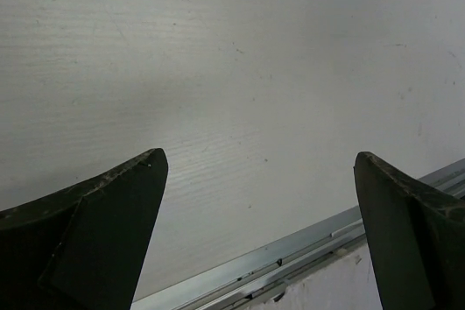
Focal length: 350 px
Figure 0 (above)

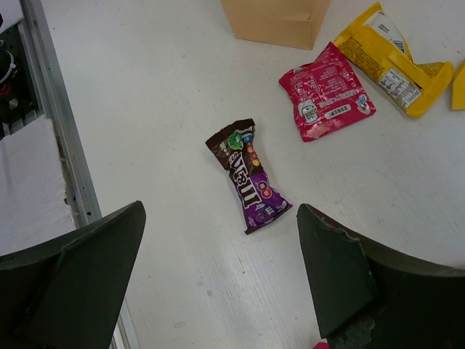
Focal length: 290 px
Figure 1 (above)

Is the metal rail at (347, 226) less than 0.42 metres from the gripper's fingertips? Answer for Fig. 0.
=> Yes
